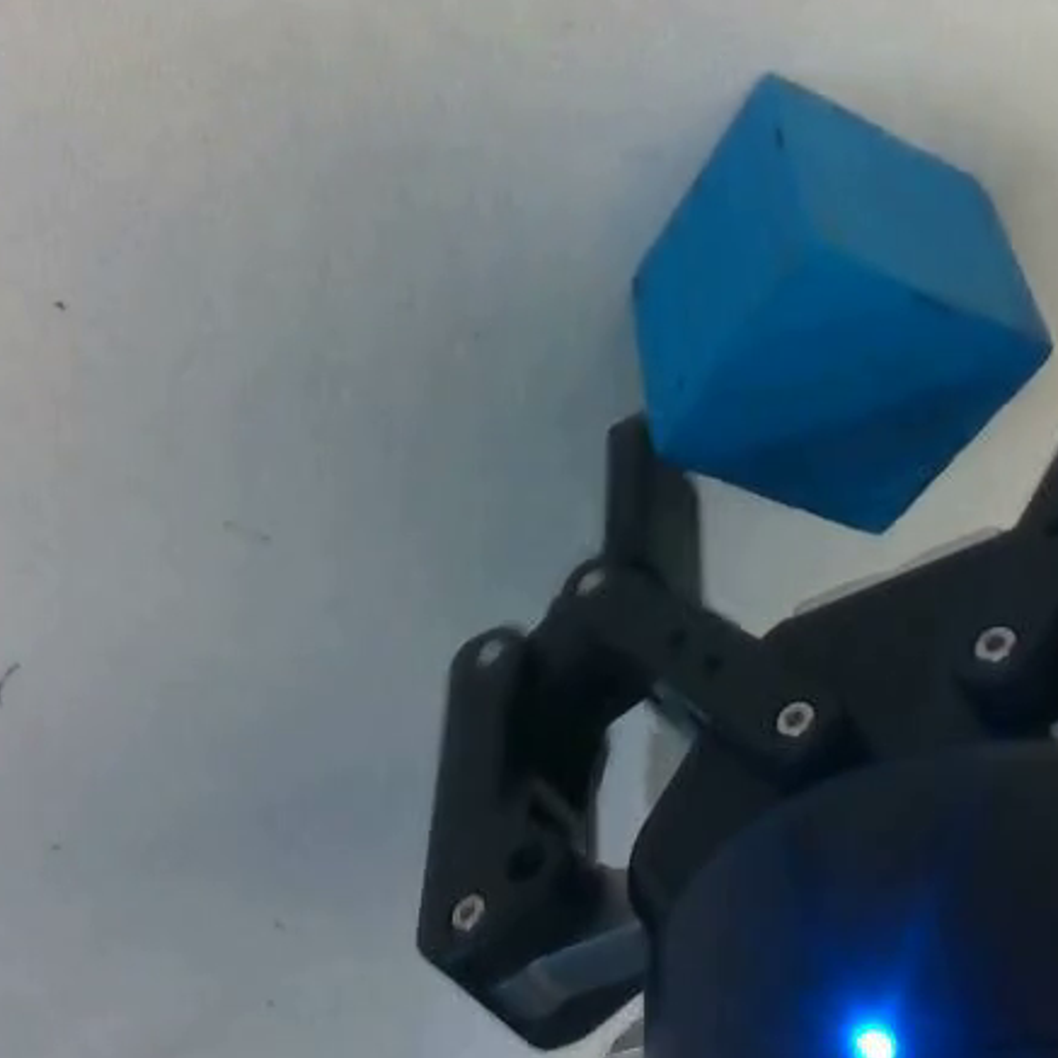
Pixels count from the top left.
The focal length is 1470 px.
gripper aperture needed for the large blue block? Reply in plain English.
A gripper closing on the large blue block needs an opening of about 2.6 inches.

